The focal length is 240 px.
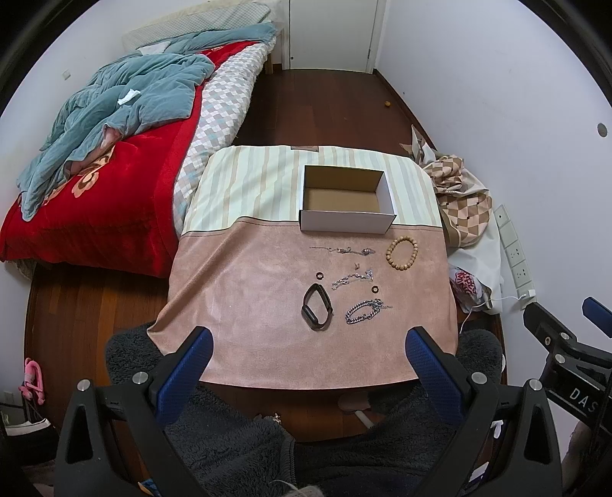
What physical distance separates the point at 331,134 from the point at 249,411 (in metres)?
1.493

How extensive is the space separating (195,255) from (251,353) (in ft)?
0.737

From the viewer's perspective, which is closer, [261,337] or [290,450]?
[290,450]

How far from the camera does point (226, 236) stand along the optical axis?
0.433 meters

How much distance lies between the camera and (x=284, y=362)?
367 millimetres

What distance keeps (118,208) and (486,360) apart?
904 millimetres

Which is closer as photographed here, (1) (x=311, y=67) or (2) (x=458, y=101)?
(2) (x=458, y=101)

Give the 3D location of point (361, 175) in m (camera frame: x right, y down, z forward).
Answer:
(0.116, -0.182, 0.477)

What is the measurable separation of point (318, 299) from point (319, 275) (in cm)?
4.6

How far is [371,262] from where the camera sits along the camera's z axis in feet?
1.471

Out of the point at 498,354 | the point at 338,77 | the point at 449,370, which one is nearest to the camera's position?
the point at 449,370

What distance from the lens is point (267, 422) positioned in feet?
0.924

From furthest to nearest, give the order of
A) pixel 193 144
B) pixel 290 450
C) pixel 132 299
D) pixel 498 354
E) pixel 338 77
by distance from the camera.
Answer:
pixel 338 77 > pixel 132 299 > pixel 193 144 > pixel 498 354 > pixel 290 450

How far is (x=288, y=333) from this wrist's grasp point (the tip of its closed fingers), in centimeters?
27.6

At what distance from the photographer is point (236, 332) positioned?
15.09 inches

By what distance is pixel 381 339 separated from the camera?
15.22 inches

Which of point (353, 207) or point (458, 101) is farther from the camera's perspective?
point (458, 101)

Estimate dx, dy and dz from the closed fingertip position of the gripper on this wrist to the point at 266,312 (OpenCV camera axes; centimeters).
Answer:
(-7.2, 5.9, 27.0)

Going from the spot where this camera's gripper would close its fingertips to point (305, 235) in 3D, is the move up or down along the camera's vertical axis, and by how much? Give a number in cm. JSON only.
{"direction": "up", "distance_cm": 8.2}

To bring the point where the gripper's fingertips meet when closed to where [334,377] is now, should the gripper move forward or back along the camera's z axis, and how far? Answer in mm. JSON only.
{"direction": "forward", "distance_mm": 228}

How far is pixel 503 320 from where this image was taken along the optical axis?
0.730 m

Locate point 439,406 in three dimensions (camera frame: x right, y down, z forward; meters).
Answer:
(0.054, 0.060, 0.071)

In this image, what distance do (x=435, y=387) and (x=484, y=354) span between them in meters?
0.419

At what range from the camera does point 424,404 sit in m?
0.311

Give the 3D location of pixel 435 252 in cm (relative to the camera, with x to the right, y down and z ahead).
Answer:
(28.3, -1.5, 46.4)

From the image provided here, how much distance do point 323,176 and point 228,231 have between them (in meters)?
0.232

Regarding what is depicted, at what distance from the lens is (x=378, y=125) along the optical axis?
4.540 feet
